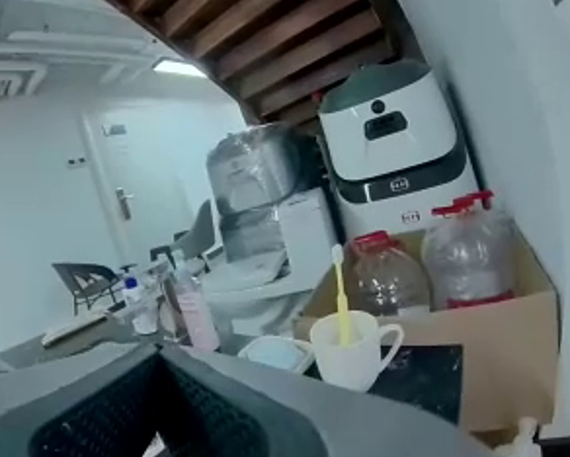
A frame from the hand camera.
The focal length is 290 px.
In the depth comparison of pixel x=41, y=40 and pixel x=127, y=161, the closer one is pixel x=41, y=40.
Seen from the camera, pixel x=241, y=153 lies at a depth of 1.6 m.
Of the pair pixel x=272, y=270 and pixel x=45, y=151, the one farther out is pixel x=45, y=151.
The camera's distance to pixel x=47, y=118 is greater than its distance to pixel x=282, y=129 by 0.4 m.
